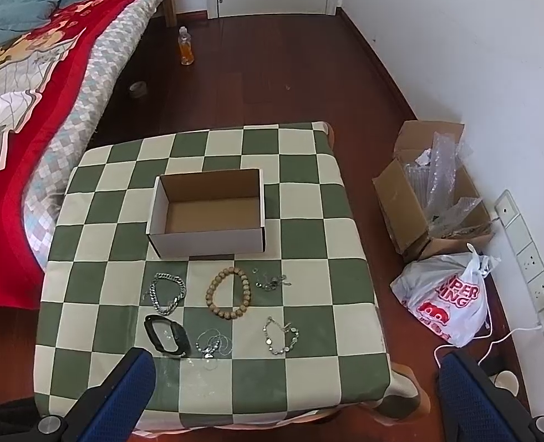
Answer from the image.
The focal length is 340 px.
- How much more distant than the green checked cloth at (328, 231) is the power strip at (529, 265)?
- About 14.7 centimeters.
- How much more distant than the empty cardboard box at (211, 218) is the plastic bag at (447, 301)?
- About 18.7 centimeters.
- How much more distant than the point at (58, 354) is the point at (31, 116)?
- About 29.7 centimeters.
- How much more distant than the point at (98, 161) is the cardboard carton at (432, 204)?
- About 34.4 centimeters.
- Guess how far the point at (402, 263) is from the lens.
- About 102.5 centimeters.
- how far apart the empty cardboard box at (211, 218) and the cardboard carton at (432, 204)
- About 76.1 centimeters.
